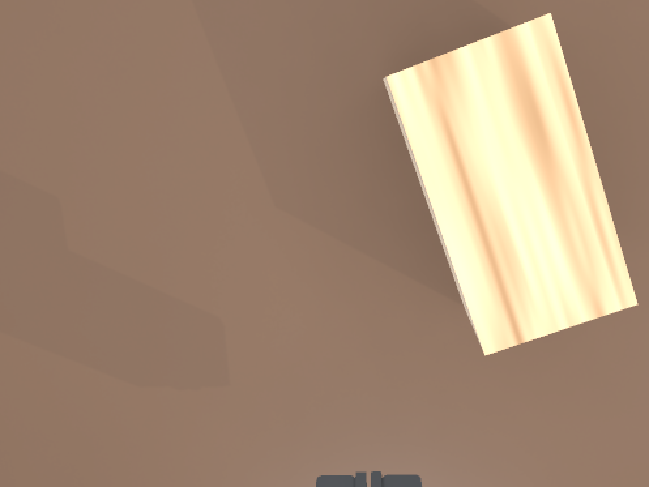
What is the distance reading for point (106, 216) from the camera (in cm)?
16.0

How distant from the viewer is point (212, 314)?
0.535 feet

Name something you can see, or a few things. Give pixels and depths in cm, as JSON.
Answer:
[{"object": "block", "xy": [512, 186], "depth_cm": 12.2}]

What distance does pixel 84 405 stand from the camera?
0.560 ft

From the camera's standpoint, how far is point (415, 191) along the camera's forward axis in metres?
0.154

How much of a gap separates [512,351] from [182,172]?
0.087 m

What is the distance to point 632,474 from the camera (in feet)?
0.542

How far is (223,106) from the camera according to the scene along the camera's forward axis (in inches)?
6.00

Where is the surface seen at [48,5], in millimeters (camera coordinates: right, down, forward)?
(-59, -51, 150)

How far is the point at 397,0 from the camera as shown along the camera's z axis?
14.5cm

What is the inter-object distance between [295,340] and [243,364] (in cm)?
1.4

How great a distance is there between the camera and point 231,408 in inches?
6.62

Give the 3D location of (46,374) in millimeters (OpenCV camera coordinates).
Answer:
(-67, 32, 169)
